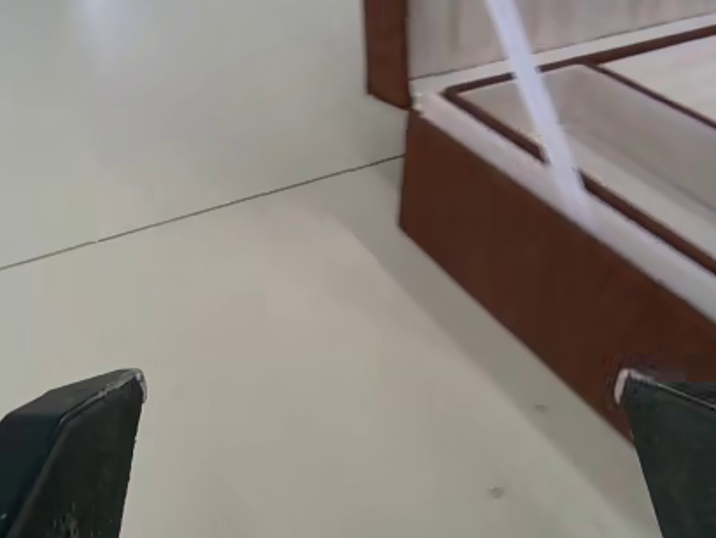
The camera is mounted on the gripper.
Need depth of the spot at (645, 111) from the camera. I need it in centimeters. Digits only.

24.4

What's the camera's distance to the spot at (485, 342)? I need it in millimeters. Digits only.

230

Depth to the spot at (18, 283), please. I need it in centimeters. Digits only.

25.2

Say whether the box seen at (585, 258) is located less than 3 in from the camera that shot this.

nope

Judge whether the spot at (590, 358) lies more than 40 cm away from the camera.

nope

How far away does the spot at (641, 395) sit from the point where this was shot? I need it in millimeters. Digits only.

94

